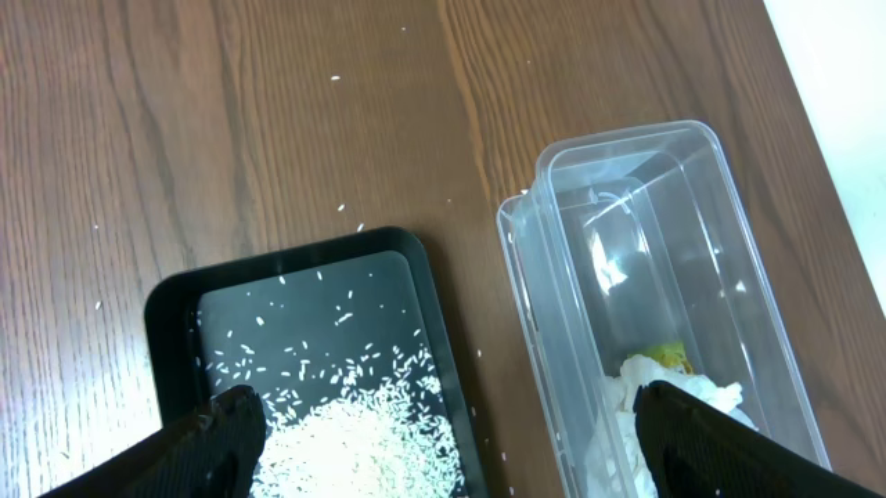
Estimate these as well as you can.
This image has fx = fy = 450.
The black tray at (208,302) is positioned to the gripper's left.
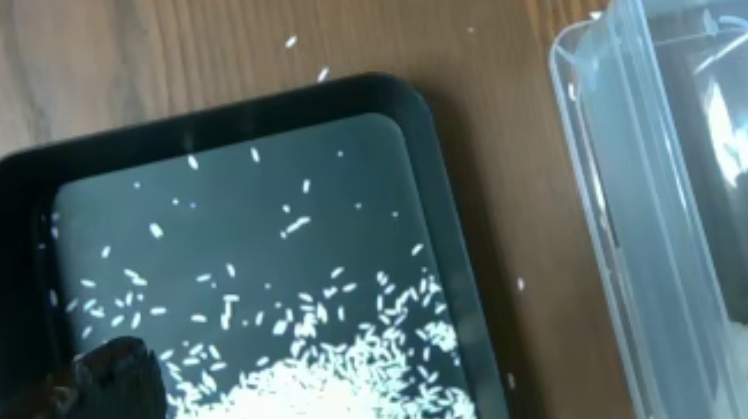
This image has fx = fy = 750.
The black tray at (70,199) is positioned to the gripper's left.
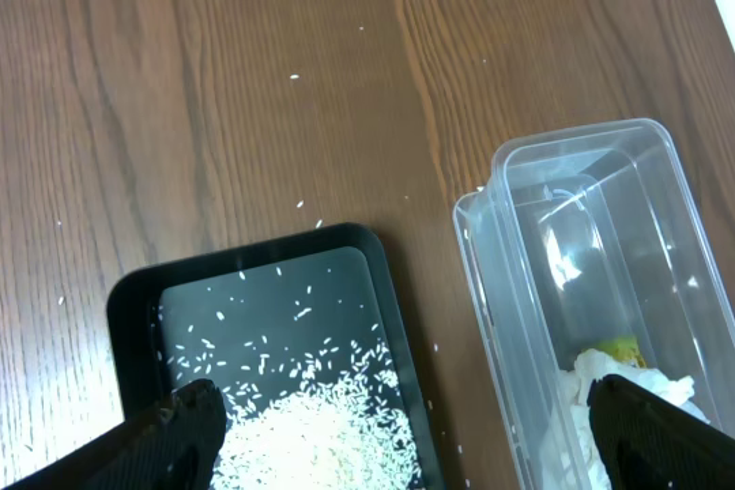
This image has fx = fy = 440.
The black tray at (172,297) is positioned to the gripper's left.
